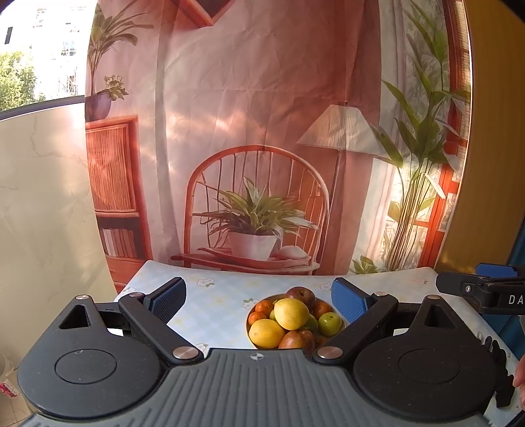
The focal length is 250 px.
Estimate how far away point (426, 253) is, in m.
0.727
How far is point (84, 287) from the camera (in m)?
0.835
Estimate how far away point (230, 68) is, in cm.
51.5
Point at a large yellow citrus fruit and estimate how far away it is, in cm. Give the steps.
Position in the image: (290, 312)
Opposite edges: (275, 318), (308, 308)
Span in the image = sqrt((308 - 275)^2 + (318 - 308)^2) = 34 px
Actual span ≈ 5.6 cm
Distance = focal length * actual span / span in the image = 250 * 5.6 / 34 = 41.2 cm
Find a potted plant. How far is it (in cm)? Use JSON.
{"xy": [256, 220], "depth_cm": 67.3}
